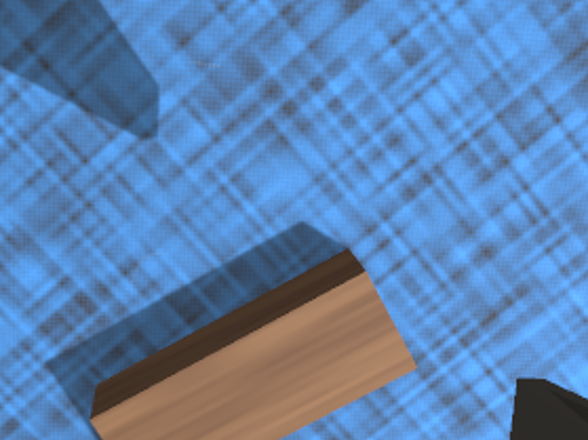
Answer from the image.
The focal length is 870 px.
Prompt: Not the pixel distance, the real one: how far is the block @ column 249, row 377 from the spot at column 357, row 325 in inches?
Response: 1.2 inches

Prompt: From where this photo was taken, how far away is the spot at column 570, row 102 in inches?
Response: 9.2 inches

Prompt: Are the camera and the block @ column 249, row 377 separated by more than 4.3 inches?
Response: Yes

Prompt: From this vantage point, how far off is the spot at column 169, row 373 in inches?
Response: 8.5 inches

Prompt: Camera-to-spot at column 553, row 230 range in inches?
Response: 9.5 inches

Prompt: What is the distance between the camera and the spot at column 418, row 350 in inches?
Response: 9.6 inches

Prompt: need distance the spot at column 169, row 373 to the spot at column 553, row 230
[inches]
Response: 4.3 inches

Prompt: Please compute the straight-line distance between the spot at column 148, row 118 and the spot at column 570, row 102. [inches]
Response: 4.3 inches

